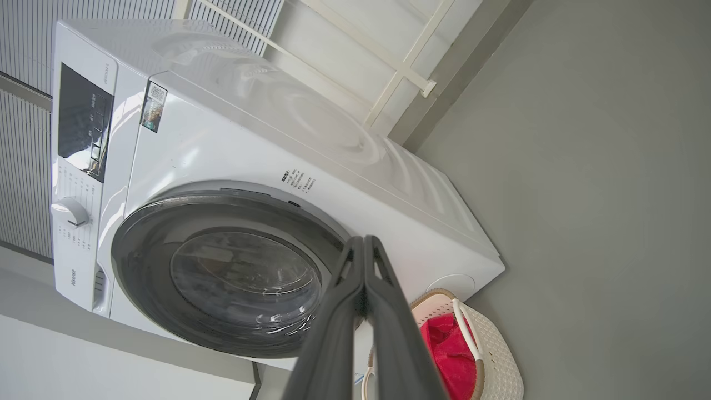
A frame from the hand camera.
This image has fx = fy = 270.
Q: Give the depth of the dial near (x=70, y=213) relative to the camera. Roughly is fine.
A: 17 inches
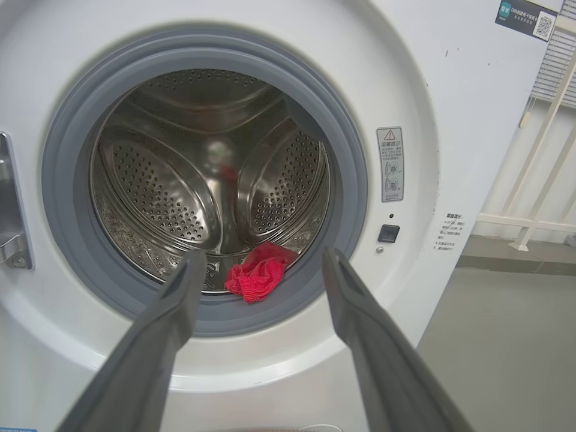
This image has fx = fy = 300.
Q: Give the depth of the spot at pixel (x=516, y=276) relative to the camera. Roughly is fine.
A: 54 inches
